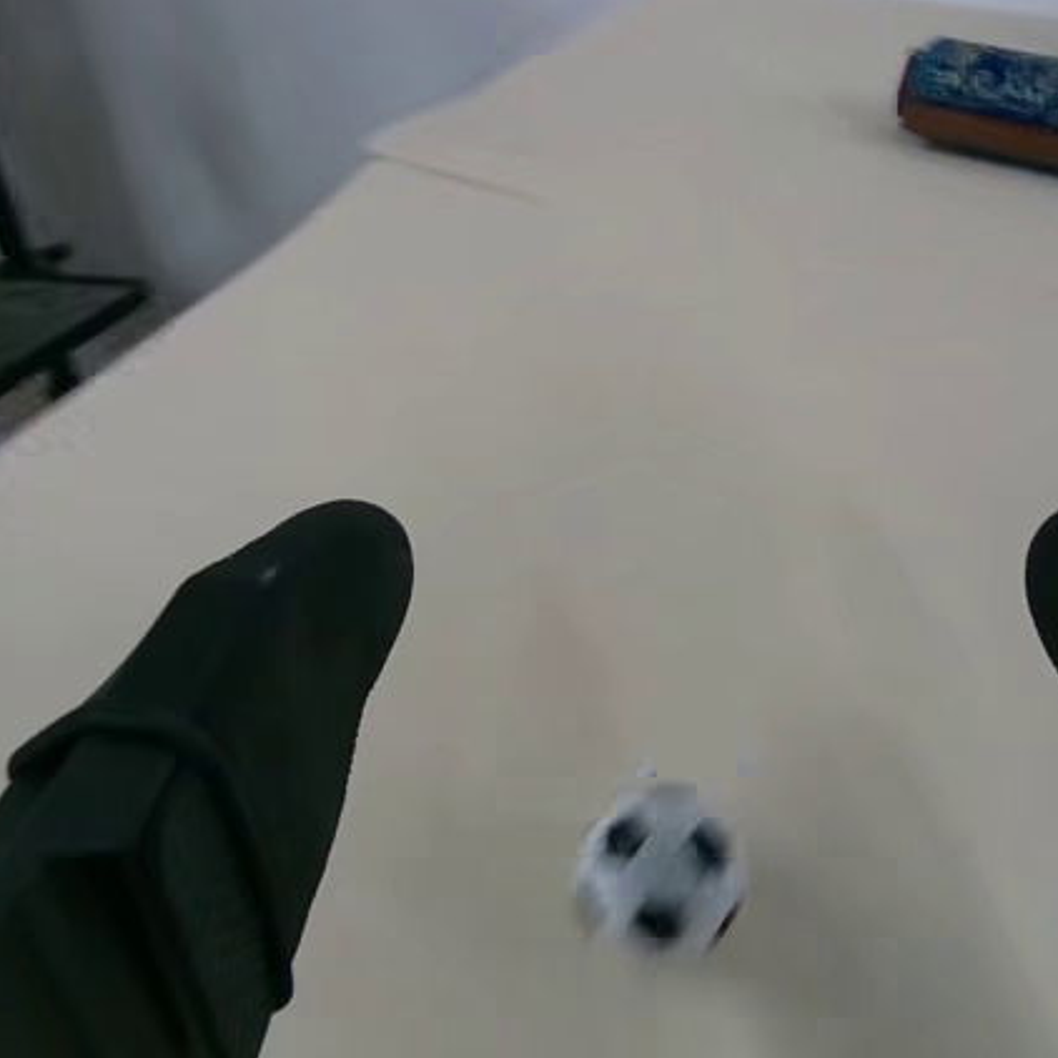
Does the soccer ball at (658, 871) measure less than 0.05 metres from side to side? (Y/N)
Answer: Y.
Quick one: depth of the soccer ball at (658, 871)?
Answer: It's about 14.3 centimetres away.
